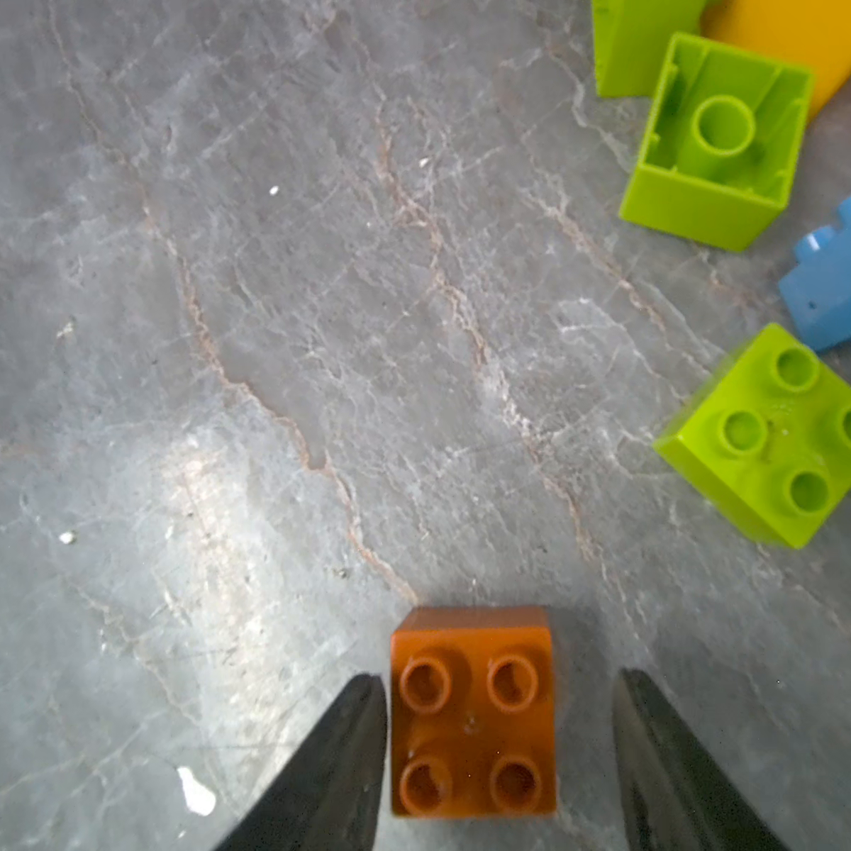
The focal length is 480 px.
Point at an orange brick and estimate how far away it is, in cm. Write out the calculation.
Pixel: (475, 764)
Opposite edges: (391, 713), (553, 711)
Size in pixels = √((553 − 391)² + (713 − 711)²) = 162 px
Physical size ≈ 2.9 cm
Depth = focal length × physical size / size in pixels = 480 × 2.9 / 162 = 8.6 cm
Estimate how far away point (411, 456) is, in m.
0.117
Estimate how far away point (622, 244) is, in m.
0.123
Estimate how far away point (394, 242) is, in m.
0.125
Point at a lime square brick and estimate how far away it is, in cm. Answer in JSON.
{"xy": [730, 84], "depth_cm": 10.6}
